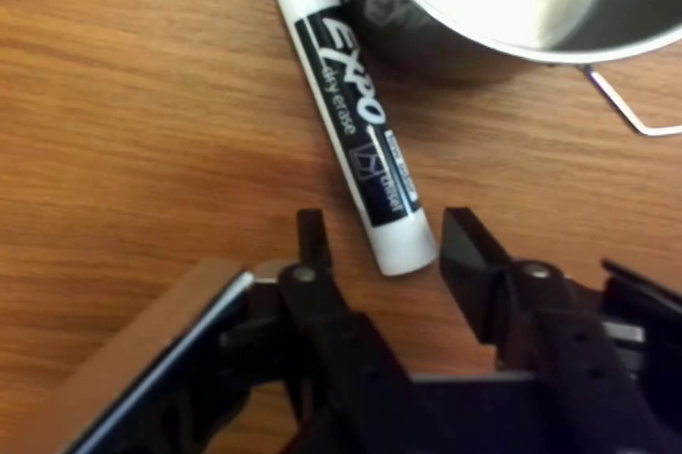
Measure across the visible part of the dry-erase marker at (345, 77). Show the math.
Actual size: about 1.8 cm
Edges: (310, 91), (366, 69)
Apparent size = sqrt((366 - 310)^2 + (91 - 69)^2) = 60 px
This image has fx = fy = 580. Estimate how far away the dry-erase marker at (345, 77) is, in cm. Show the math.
Distance from the camera = focal length * actual size / apparent size = 580 * 1.8 / 60 = 17.4 cm
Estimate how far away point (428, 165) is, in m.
0.192
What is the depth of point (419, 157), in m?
0.192
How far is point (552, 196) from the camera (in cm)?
19.3
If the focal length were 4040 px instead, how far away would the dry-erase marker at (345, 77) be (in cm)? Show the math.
Distance from the camera = focal length * actual size / apparent size = 4040 * 1.8 / 60 = 121.2 cm
